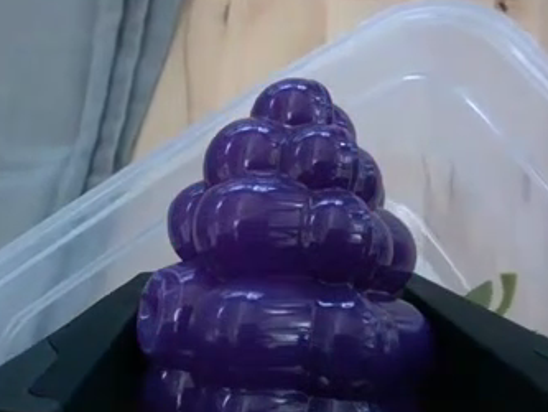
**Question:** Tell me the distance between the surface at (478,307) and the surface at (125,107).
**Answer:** Around 17.5 cm, point to point.

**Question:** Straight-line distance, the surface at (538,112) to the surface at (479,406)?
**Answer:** They're about 9.0 cm apart.

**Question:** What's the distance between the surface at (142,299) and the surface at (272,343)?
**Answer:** approx 2.4 cm

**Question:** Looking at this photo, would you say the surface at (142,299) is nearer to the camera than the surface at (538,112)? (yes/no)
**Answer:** Yes

